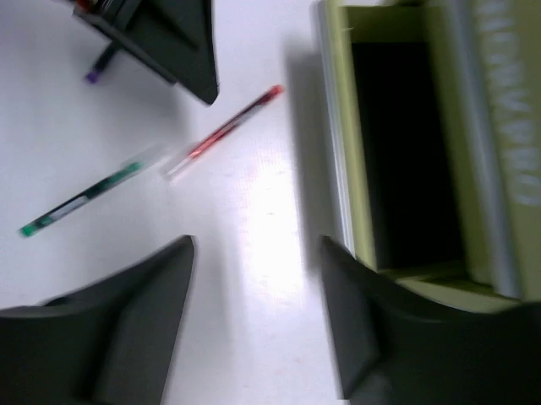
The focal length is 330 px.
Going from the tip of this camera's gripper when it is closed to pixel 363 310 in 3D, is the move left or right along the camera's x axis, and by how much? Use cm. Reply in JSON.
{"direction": "right", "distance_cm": 3.0}

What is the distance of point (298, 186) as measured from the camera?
1.084 ft

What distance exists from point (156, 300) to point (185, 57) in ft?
0.50

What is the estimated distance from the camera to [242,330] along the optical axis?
30.9 centimetres

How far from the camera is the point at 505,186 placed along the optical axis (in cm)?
19.8

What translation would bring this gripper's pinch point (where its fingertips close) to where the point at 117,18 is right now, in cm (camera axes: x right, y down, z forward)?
(-6.8, -10.9, 1.0)

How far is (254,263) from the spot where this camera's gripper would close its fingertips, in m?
0.17

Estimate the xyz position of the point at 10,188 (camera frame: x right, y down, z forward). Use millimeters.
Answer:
(-229, -17, 288)

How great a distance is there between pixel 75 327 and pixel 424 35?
1.263 ft

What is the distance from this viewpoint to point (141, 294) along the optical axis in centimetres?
9.2

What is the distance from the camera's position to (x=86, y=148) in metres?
0.30

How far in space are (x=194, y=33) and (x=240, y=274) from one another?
20.6cm

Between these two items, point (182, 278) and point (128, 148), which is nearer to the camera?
point (182, 278)

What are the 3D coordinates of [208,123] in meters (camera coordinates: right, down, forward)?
(-0.061, -0.082, 0.322)

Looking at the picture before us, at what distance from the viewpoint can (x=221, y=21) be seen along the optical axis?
0.33 metres

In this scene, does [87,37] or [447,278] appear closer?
[447,278]

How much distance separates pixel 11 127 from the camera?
292 mm

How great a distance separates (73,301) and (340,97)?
0.24 metres

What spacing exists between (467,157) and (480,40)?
79mm

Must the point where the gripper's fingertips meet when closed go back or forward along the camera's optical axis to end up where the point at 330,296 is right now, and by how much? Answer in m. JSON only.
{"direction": "back", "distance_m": 0.021}

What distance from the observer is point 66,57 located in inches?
12.04

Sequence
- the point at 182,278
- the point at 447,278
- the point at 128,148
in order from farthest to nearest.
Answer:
the point at 128,148, the point at 447,278, the point at 182,278

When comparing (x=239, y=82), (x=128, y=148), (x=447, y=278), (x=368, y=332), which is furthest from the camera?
(x=239, y=82)

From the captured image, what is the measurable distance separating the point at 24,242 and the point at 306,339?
270mm

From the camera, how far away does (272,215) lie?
1.061ft

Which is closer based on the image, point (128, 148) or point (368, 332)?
point (368, 332)

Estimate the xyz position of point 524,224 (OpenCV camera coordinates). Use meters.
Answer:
(0.147, 0.010, 0.189)
